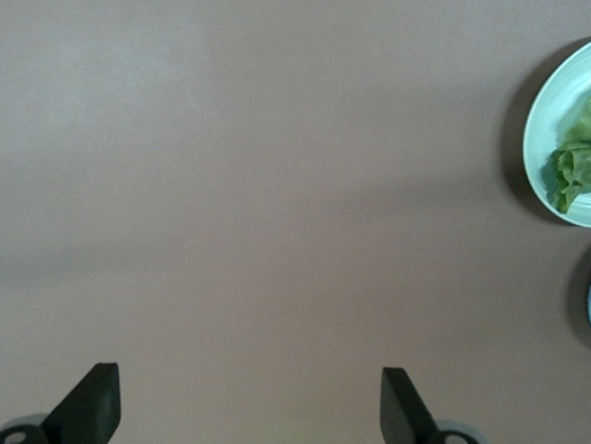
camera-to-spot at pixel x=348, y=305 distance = 52.8 centimeters.
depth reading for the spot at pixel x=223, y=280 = 51.5 centimeters.
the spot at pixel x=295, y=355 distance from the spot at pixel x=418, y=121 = 30.8 centimeters.
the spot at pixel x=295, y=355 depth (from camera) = 54.7 centimeters.
